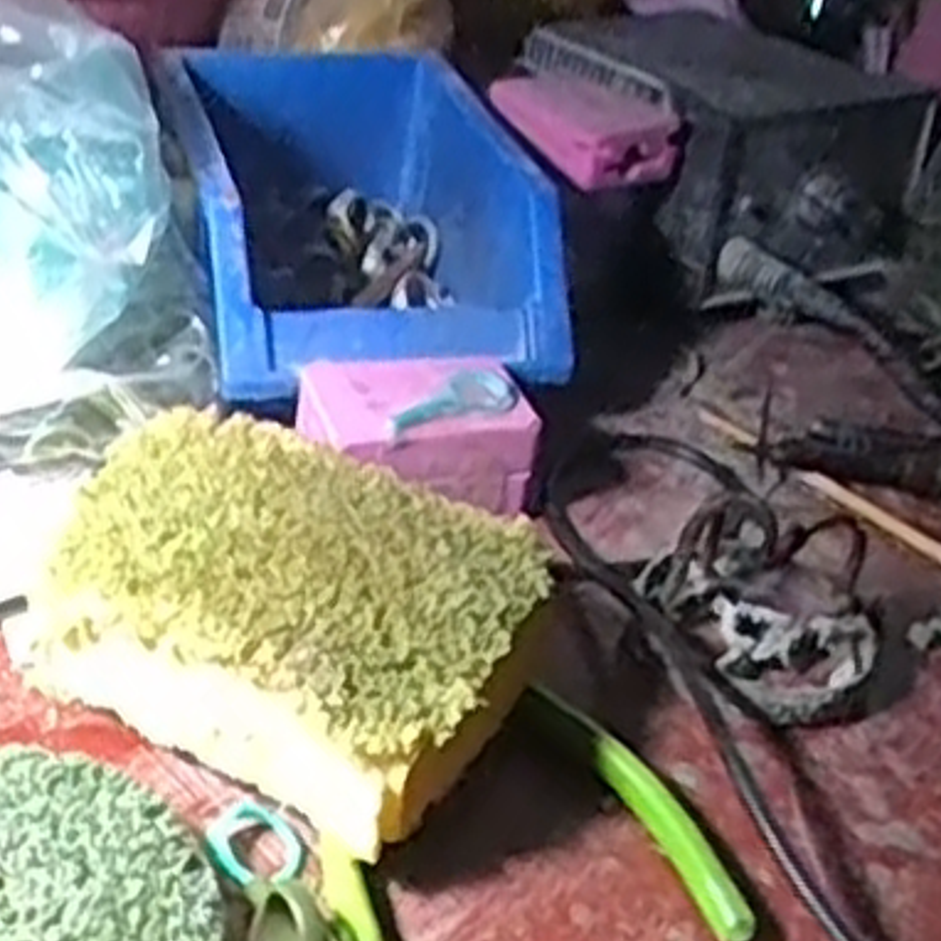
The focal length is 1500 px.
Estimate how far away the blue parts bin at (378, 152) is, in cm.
57.1
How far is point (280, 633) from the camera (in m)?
0.37
